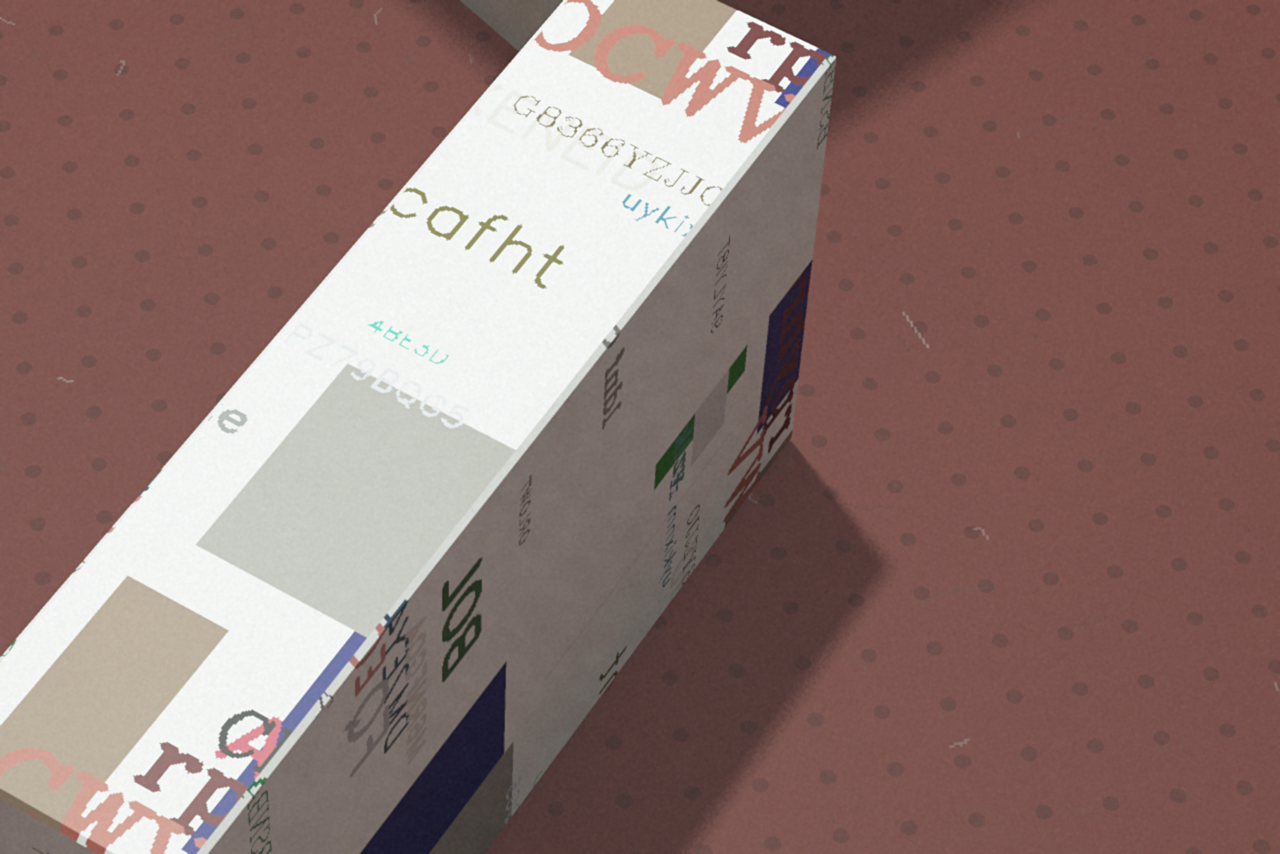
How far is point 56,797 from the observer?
483 millimetres

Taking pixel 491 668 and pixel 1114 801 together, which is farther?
pixel 1114 801

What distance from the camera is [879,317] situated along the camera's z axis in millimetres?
650

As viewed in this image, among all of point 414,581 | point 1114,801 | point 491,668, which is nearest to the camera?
point 414,581

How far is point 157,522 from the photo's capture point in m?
0.508

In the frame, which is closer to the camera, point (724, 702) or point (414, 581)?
point (414, 581)

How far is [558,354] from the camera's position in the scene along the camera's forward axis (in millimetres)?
527

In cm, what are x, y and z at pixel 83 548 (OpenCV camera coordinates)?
(-8.6, 1.9, 61.6)

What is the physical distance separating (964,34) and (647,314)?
0.168 meters

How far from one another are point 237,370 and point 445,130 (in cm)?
6.1

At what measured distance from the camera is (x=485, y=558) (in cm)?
52.4

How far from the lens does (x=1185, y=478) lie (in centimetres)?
63.3

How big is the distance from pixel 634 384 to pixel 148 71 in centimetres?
16.2

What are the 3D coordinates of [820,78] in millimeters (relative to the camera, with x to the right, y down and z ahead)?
(25, -49, 560)

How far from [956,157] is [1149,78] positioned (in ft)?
0.128

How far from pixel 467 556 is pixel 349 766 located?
0.102 feet

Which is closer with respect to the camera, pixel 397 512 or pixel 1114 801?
pixel 397 512

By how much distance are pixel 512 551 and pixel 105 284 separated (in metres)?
0.140

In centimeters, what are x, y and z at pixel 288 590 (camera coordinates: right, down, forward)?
(-4.4, 2.1, 50.3)

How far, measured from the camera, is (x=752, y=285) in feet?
1.890

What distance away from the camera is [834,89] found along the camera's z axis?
679 millimetres

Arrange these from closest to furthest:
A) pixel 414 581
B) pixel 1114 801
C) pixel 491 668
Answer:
pixel 414 581, pixel 491 668, pixel 1114 801

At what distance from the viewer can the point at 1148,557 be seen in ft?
2.045
